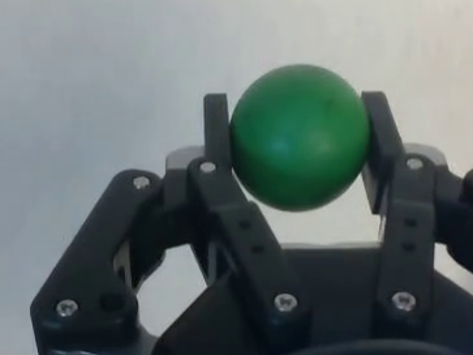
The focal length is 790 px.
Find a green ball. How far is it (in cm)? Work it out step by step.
Pixel: (299, 120)
Edge pixels: (300, 65), (300, 210)
Span in pixels = 210 - 65 = 145 px
Real span ≈ 3.7 cm
Depth = focal length × real span / span in pixels = 790 × 3.7 / 145 = 20.2 cm
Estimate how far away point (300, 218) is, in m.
0.448
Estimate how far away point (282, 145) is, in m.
0.194
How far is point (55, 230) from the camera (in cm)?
46.5
